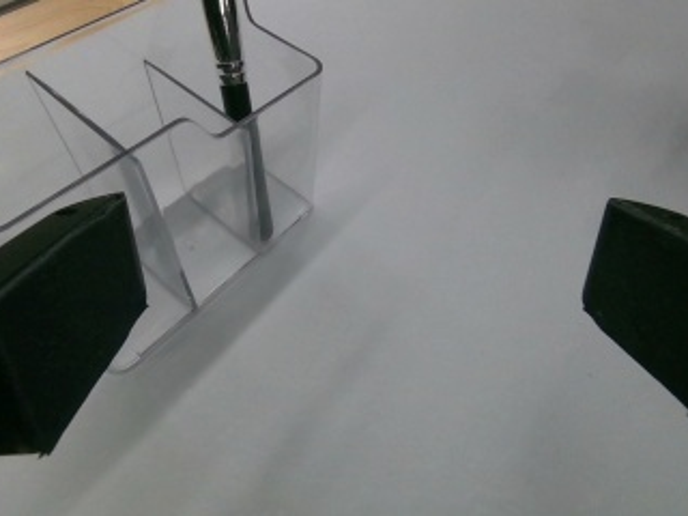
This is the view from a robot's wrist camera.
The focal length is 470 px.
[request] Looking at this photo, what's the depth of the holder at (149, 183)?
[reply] About 13.8 centimeters from the camera.
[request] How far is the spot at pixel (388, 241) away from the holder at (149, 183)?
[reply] Approximately 13.3 centimeters.
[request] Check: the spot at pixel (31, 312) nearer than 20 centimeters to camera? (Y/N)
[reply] Y.
